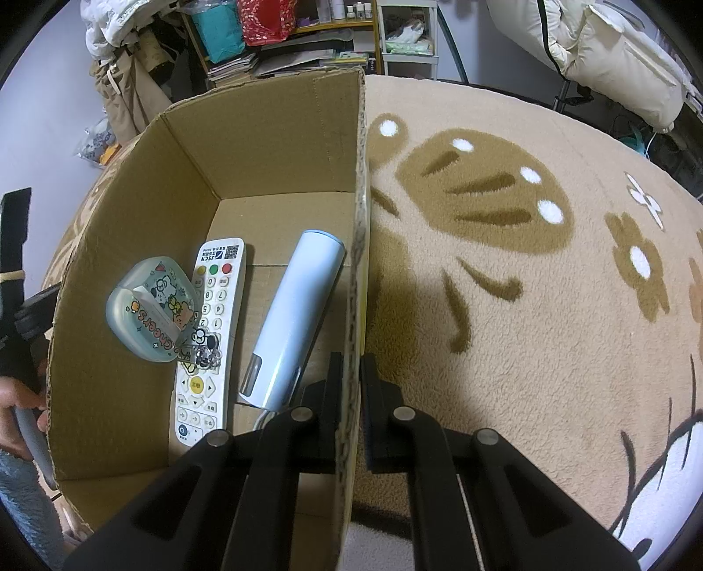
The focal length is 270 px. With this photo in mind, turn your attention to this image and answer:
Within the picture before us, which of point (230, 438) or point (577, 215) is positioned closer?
point (230, 438)

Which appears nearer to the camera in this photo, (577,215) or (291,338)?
(291,338)

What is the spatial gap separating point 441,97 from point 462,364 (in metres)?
0.335

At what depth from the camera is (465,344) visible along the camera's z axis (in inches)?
6.12

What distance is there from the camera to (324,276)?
6.11 inches

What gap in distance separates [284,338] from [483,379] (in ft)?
0.398

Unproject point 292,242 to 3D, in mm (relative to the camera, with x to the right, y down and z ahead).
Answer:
(-43, -37, 197)

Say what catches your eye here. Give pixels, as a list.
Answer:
- cardboard box (358, 220)

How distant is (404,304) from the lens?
170mm

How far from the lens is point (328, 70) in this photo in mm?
114

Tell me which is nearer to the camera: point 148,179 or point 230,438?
point 230,438

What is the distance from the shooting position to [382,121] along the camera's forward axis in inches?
9.97

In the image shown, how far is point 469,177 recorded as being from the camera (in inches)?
8.17

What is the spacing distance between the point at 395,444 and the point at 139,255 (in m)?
0.177

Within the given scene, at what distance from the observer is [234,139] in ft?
0.519

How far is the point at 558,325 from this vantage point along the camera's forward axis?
0.489 ft

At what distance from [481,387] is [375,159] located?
206 mm

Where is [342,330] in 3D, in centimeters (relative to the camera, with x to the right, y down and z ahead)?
(-0.4, 2.5, 16.9)
